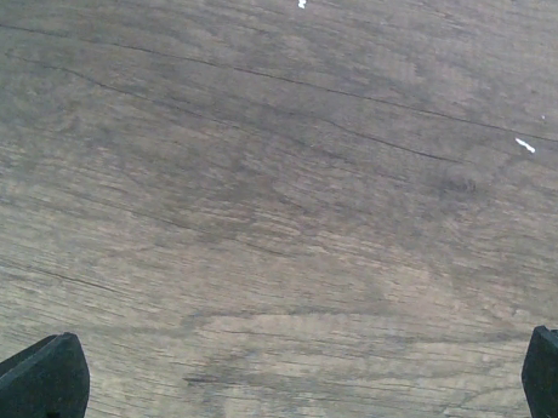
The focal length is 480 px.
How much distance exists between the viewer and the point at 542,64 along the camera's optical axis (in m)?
0.331

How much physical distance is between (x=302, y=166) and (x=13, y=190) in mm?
164

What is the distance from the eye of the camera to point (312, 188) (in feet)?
0.936

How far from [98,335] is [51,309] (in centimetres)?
2.8

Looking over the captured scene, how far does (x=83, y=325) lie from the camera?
0.823 ft

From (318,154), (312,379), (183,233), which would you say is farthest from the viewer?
(318,154)

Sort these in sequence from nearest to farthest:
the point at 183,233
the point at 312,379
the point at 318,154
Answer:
1. the point at 312,379
2. the point at 183,233
3. the point at 318,154

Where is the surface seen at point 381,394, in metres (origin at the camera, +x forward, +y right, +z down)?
(0.250, 0.054, 0.097)

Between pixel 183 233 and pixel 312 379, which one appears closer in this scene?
pixel 312 379

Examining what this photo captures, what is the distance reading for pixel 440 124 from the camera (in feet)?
1.009

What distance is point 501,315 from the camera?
0.269m

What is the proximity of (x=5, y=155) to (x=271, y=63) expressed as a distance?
16.9 centimetres

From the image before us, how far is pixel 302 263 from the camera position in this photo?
0.270 metres

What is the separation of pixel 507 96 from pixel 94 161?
10.81 inches

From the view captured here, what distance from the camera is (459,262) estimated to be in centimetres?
27.7

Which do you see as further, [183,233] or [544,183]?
[544,183]

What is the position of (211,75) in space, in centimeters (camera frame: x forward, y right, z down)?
(30.6, -4.3, -8.6)

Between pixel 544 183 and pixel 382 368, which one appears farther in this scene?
pixel 544 183

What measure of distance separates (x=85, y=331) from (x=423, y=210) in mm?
201

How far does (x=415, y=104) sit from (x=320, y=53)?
0.238ft

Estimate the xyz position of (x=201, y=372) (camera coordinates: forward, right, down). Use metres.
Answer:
(0.248, -0.039, 0.083)

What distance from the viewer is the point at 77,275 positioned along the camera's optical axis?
0.259m

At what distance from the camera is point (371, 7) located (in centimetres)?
33.5
